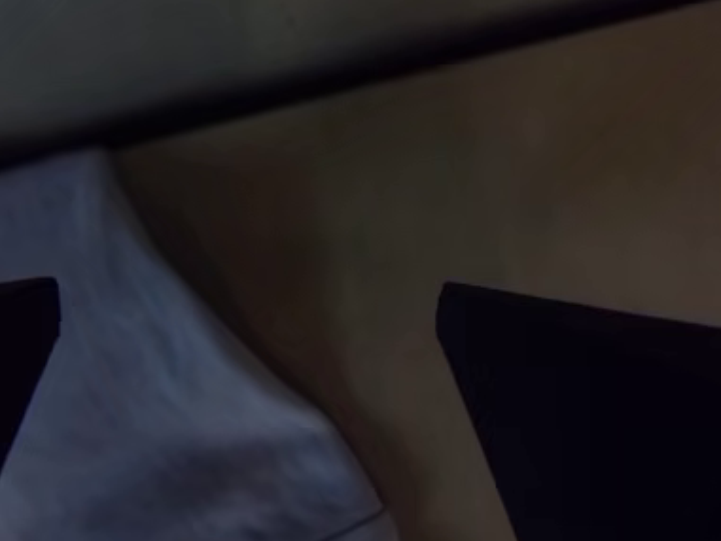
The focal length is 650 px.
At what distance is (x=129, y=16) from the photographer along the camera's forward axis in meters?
0.129

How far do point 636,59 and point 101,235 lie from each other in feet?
0.476

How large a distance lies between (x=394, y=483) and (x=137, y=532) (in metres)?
0.061

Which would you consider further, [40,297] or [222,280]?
[222,280]

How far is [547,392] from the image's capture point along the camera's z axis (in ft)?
0.276

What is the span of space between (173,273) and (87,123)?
55 millimetres

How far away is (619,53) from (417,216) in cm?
6.9

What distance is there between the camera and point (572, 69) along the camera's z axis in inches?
6.08

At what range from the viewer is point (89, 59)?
140 millimetres

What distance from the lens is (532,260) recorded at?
0.148m

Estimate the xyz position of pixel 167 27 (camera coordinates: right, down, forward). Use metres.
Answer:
(-0.044, -0.055, 0.137)

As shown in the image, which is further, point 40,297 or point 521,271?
point 521,271

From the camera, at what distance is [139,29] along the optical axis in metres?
0.135

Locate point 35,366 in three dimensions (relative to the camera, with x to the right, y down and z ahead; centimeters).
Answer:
(-5.1, 1.7, 9.4)

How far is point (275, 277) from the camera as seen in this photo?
0.151 m

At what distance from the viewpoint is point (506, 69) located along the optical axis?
0.156 m

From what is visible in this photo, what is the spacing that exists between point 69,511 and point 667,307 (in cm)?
15.0

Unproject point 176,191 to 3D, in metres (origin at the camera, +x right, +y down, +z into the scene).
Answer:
(-0.045, -0.019, 0.156)

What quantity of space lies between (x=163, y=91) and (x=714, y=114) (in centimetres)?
14.7

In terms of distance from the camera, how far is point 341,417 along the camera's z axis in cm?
14.5

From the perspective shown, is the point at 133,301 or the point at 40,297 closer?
the point at 40,297
